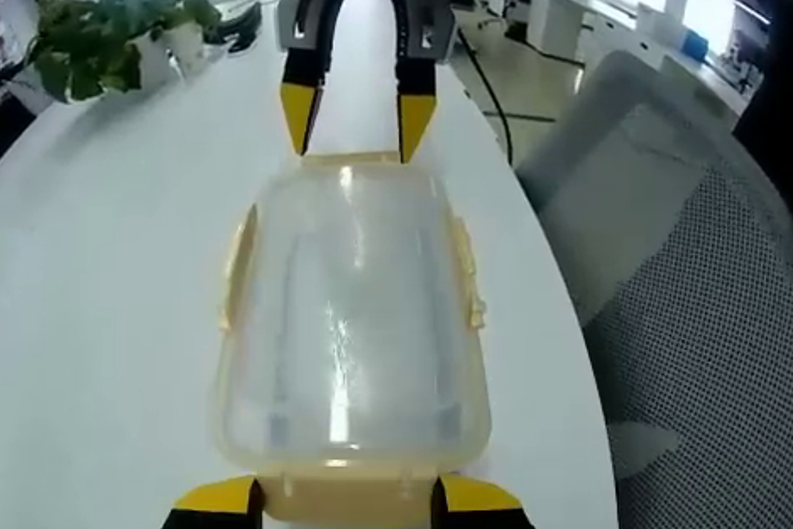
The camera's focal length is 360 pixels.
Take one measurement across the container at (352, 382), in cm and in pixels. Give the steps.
Real size: about 15.3 cm
Edges: (224, 342), (479, 342)
Apparent size = 479 - 224 = 255 px
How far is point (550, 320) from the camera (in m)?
0.232
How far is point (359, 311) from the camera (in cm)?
21.3
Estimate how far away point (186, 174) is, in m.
0.339
